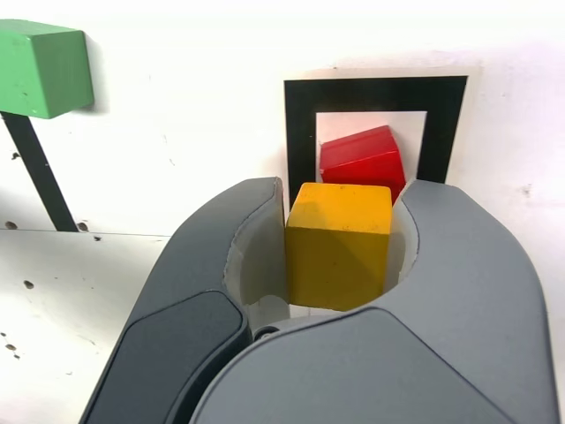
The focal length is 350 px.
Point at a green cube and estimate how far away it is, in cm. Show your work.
Location: (46, 83)
Endpoints: (46, 25), (46, 117)
Span in pixels = 117 - 25 = 92 px
True span ≈ 5.0 cm
Distance = focal length × true span / span in pixels = 350 × 5.0 / 92 = 19.0 cm
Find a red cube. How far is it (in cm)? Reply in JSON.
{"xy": [364, 158], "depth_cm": 17.0}
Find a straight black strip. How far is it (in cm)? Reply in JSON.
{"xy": [18, 124], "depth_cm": 22.9}
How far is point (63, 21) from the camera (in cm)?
19.2
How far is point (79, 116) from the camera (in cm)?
22.0
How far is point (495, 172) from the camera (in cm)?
20.4
